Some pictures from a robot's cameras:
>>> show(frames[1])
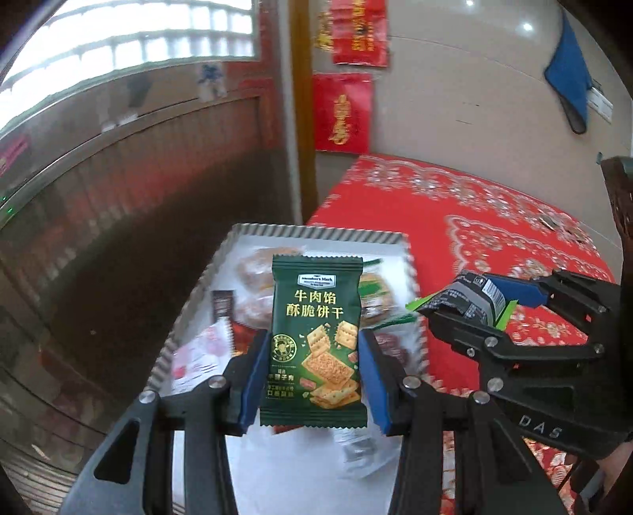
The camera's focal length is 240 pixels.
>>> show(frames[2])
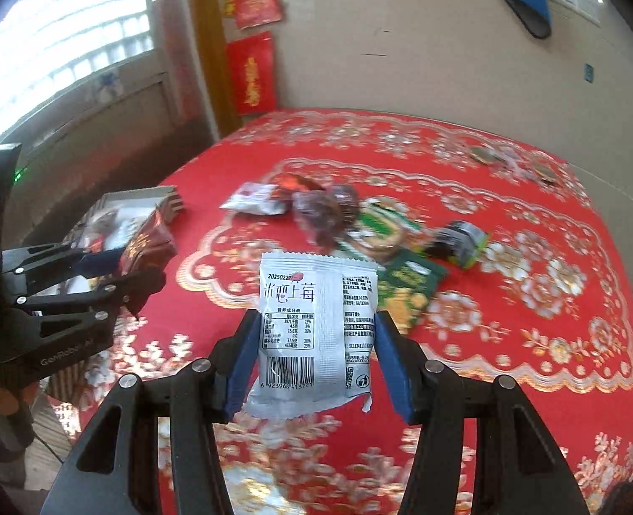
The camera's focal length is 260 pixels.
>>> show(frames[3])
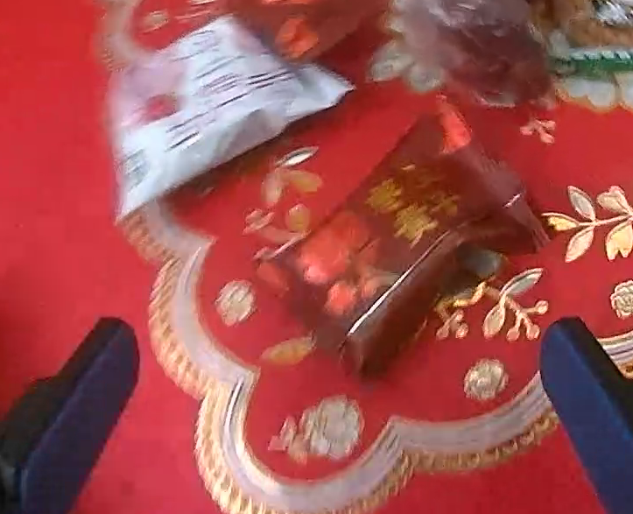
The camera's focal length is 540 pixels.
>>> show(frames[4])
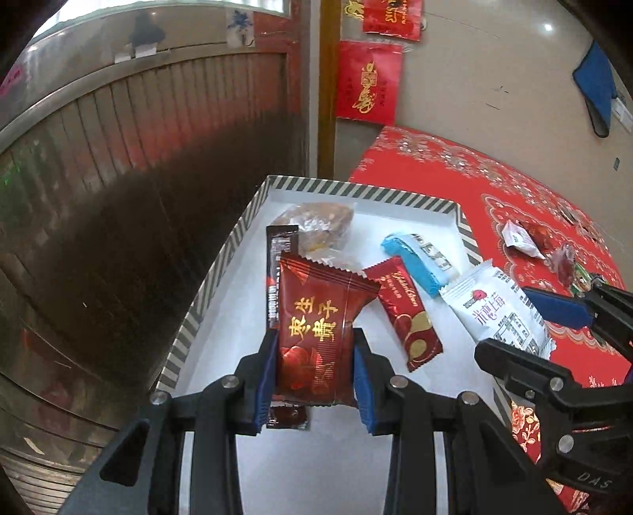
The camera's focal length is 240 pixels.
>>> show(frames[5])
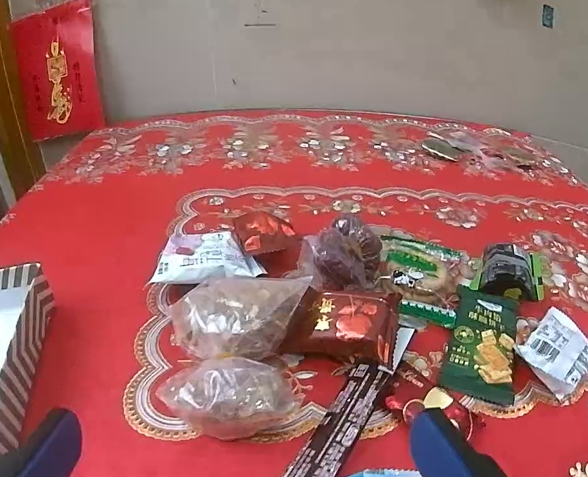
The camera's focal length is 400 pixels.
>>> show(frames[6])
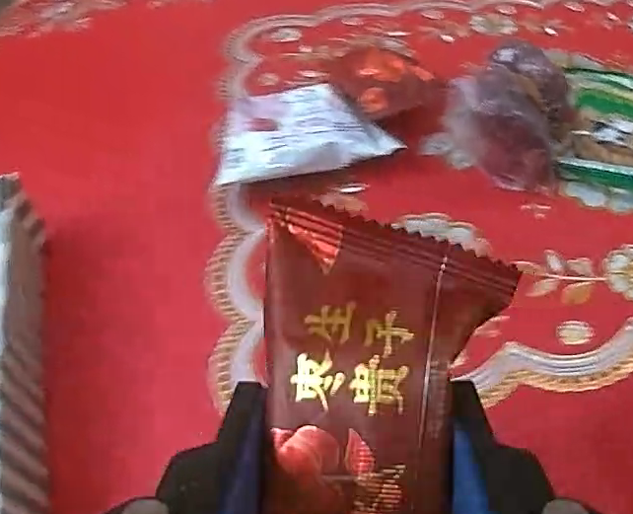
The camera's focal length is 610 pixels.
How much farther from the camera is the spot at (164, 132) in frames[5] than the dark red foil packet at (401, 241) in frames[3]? 440 mm.
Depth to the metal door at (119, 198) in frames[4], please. ~208 mm.
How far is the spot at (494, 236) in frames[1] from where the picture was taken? ~346 mm.
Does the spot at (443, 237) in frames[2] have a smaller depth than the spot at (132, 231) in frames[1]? Yes.
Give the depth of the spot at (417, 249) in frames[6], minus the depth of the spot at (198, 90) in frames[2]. -495 mm.
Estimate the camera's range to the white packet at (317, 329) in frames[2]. ~107 mm.
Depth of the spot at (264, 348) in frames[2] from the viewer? ~105 mm.
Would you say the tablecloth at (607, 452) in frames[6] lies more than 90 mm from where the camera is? Yes.
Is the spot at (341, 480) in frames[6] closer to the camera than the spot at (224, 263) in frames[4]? Yes.
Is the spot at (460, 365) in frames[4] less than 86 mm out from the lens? No.
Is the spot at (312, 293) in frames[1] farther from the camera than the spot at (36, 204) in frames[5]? No.
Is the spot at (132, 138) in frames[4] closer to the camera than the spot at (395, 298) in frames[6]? No.
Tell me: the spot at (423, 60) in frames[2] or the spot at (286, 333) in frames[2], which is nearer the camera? The spot at (286, 333) in frames[2].
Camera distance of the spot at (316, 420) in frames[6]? ~102 mm.
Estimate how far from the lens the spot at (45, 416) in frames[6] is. ~208 mm.
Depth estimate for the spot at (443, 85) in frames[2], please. ~451 mm.
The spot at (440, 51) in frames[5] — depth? ~626 mm.
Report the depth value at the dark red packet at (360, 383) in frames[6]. ~103 mm.
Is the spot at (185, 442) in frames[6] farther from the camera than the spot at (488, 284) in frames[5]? No.
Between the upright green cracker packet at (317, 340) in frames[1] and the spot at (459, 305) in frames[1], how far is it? ~84 mm.
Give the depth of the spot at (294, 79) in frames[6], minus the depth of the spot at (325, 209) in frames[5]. -58 mm.
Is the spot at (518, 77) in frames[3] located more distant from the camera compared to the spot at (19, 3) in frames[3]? No.
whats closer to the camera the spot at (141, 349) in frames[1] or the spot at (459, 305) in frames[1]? The spot at (459, 305) in frames[1].
